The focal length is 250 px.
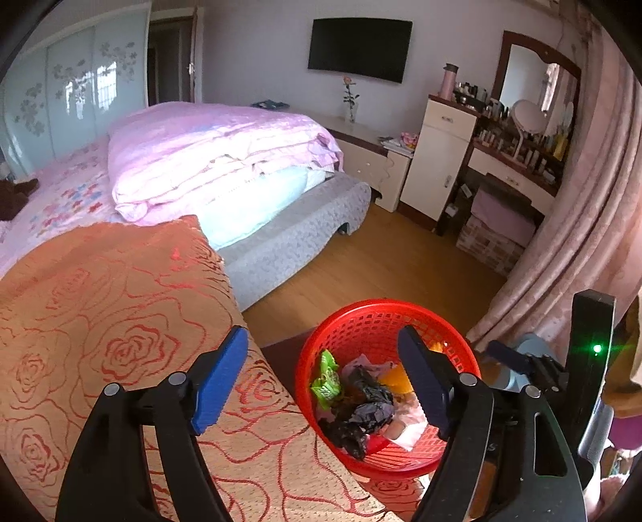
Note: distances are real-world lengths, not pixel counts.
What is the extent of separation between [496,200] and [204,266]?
4.863 ft

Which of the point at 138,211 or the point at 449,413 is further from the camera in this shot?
the point at 138,211

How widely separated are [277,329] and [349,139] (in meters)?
1.273

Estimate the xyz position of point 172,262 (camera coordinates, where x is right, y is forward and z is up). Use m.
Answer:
(-0.159, 0.231, 0.006)

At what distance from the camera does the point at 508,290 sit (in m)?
0.700

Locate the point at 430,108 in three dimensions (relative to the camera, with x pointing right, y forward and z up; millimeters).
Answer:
(575, 1012, 833)

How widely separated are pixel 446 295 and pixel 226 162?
1051 millimetres

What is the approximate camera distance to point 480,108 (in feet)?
3.197

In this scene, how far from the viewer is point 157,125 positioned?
75.1 cm

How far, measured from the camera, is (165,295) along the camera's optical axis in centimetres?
20.0

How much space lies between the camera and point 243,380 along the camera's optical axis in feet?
0.524

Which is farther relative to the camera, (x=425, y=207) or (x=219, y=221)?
(x=425, y=207)

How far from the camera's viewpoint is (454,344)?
26.1 cm

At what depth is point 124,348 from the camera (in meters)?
0.153

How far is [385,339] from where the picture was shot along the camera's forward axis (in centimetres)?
32.4

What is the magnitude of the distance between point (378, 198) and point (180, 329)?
1542 mm

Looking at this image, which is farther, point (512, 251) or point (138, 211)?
point (512, 251)

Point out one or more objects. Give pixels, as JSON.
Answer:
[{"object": "rose-patterned orange cover", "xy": [100, 321]}]
